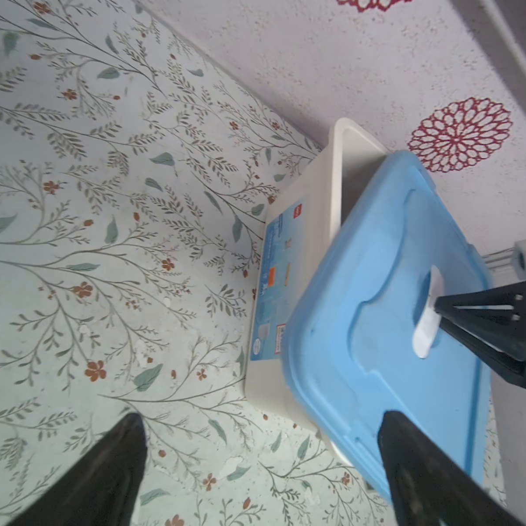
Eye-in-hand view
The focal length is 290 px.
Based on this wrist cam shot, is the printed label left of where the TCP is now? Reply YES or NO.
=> NO
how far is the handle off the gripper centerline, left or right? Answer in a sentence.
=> Measured sideways from the fingers, the position of the handle is 164 millimetres right.
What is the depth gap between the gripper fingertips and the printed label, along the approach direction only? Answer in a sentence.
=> Along the gripper's pointing direction, the printed label lies ahead of the fingertips by 238 millimetres.
